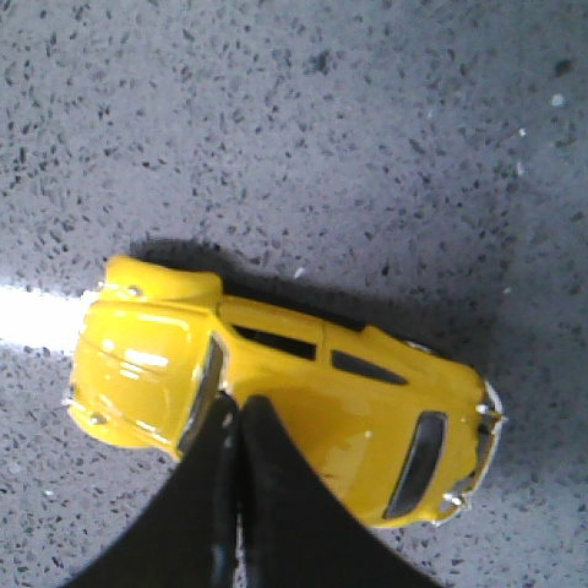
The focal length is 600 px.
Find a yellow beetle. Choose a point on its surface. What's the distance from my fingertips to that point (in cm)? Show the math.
Where the fingertips would meet: pixel (244, 443), depth ≈ 11.7 cm
Yellow beetle: pixel (396, 423), depth ≈ 13.1 cm
Ahead = object depth - fingertip depth = 13.1 - 11.7 = 1.4 cm
Right of the fingertips ≈ 3.3 cm
Down from the fingertips ≈ -0.1 cm
Distance = √(ahead² + right² + down²) = √(1.4² + 3.3² + (-0.1)²) = 3.6 cm
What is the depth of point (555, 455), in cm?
16.3
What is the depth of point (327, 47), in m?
0.15
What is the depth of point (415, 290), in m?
0.16
